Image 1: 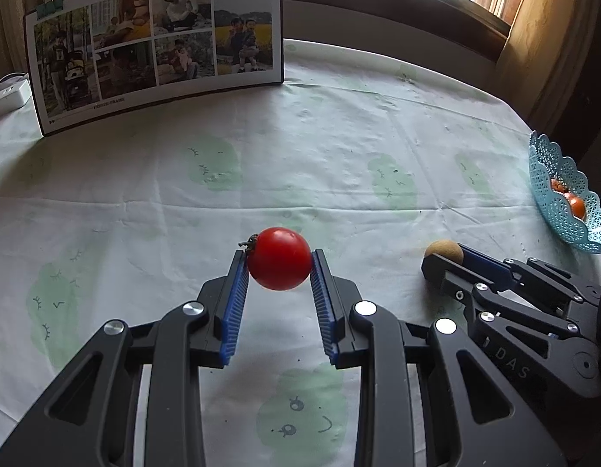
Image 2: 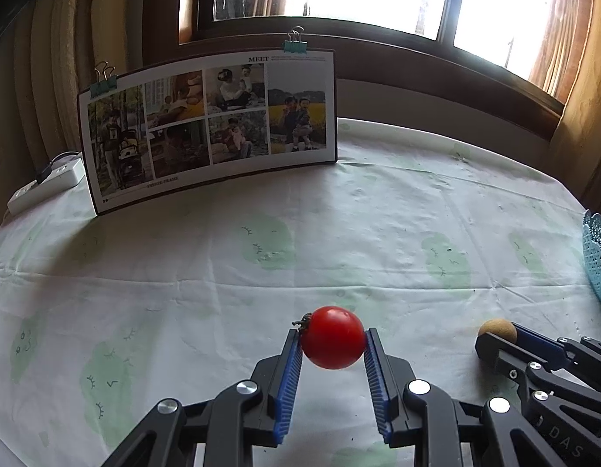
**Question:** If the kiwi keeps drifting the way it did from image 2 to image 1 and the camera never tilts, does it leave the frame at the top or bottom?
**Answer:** top

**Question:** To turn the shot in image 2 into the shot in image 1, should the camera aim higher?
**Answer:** no

